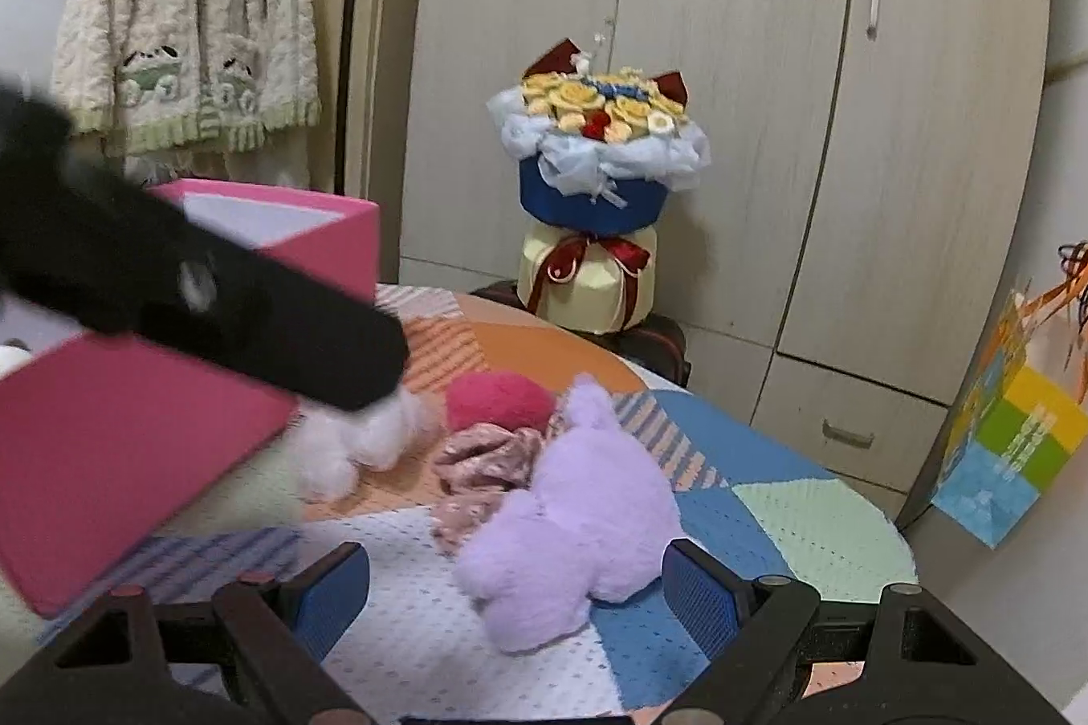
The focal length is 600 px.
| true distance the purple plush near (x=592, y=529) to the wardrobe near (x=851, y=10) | 88 centimetres |
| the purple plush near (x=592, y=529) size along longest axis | 10 centimetres |
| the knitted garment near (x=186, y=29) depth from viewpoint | 78 centimetres |
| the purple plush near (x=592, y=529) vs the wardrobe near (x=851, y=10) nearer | The purple plush |
